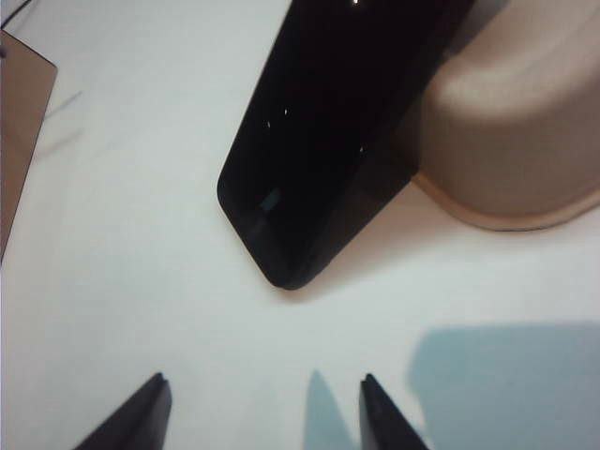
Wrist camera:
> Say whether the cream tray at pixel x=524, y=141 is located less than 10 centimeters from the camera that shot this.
No
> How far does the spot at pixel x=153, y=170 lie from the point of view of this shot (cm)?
Approx. 28.6 centimeters
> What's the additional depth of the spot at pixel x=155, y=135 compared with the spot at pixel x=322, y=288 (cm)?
Approx. 10.6 centimeters
